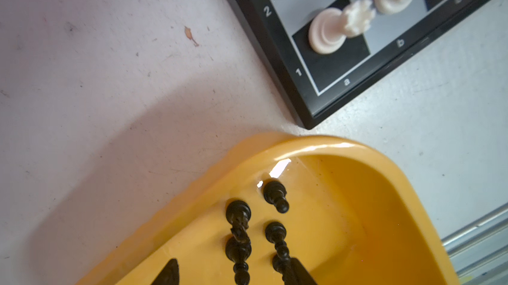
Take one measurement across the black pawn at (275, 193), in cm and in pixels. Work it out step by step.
Real size ≈ 2.2 cm
Edges: (266, 184), (289, 207)
Apparent size = √((289 − 266)² + (207 − 184)²) = 33 px
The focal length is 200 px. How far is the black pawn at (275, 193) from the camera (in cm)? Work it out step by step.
Depth = focal length × real size / apparent size = 200 × 2.2 / 33 = 13.3 cm
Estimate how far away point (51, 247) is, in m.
0.148
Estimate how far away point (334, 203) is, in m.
0.148
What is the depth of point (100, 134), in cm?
12.5
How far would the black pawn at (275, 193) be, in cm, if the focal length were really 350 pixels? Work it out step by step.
Depth = focal length × real size / apparent size = 350 × 2.2 / 33 = 23.3 cm
